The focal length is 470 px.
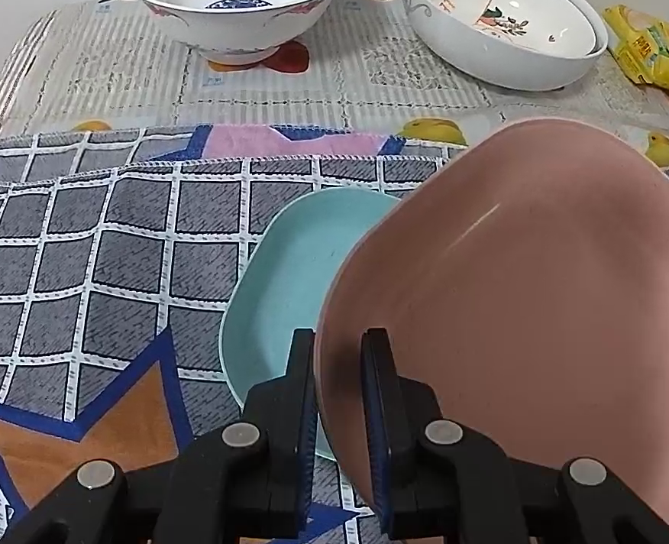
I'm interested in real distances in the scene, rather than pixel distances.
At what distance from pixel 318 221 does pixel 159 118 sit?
15.0 centimetres

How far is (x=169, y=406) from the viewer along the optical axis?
21.1 cm

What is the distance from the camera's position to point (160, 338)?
0.23 metres

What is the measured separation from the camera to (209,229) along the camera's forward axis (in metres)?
0.26

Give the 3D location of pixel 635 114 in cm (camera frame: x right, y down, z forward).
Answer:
(30.6, -15.2, 38.7)

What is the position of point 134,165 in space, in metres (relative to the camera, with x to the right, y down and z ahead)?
(-0.126, -0.064, 0.270)

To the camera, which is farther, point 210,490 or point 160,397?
point 160,397

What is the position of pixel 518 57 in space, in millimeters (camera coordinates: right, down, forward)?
(137, -155, 301)

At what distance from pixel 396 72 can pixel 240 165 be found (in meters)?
0.17

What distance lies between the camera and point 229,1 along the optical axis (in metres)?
0.36

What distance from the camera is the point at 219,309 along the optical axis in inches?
9.63

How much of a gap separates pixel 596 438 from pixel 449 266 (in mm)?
80

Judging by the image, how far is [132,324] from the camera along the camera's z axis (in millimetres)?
223

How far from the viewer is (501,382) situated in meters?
0.14

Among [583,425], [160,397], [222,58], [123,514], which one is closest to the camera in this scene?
[123,514]

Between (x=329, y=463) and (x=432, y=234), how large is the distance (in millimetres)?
124

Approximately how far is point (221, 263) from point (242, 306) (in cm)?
4.5

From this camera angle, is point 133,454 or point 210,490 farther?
point 133,454

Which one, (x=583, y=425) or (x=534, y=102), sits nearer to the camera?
(x=583, y=425)

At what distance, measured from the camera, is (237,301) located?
218 mm

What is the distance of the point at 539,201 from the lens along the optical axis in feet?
0.51

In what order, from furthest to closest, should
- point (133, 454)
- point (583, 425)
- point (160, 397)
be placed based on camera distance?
point (160, 397) > point (133, 454) > point (583, 425)

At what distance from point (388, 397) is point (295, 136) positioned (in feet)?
0.78
